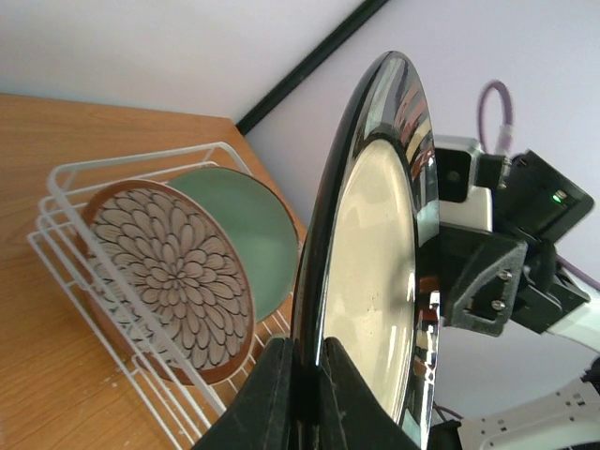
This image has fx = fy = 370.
Tell me how far into the scene the spot at 316,32 sits, measured from the camera. A rough figure will do. Use a full sentence.
Measured from the camera, the spot at 316,32 is 787 mm away.
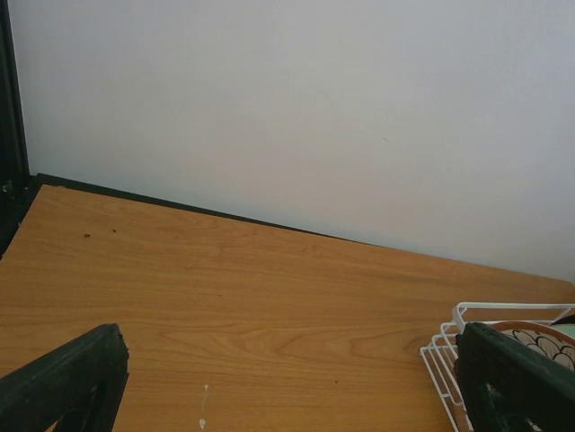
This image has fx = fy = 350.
Tell me how far into the scene the spot at 358,258 sits, measured from the camera. A rough figure will do. Use a full sentence.
Measured from the camera, the spot at 358,258 is 601 mm away.
